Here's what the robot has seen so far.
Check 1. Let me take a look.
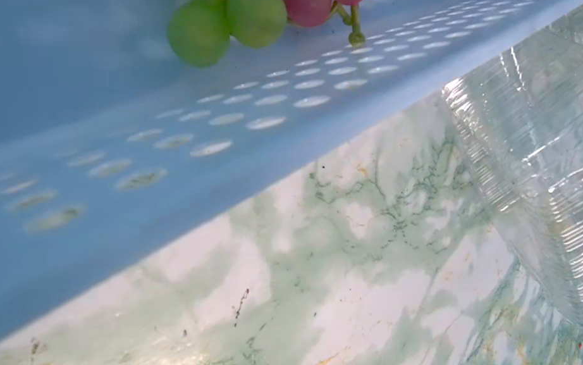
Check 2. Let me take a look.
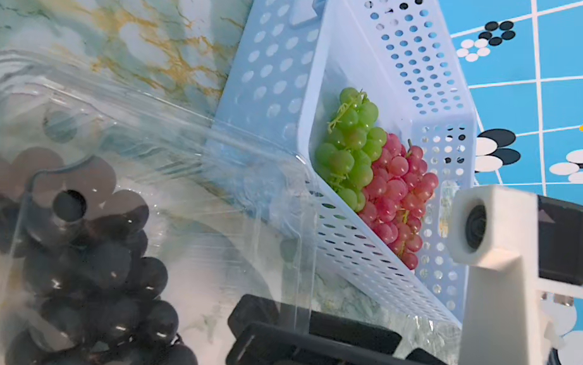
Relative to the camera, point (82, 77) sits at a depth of 7.8 in.
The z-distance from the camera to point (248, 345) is 5.7 in.
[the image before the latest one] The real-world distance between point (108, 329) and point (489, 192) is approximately 11.1 in.
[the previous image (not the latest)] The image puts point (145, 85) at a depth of 5.7 in.
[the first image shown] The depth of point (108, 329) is 5.6 in.
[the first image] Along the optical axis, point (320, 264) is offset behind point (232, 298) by 1.3 in.
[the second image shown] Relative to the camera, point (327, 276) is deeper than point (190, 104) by 4.8 in.
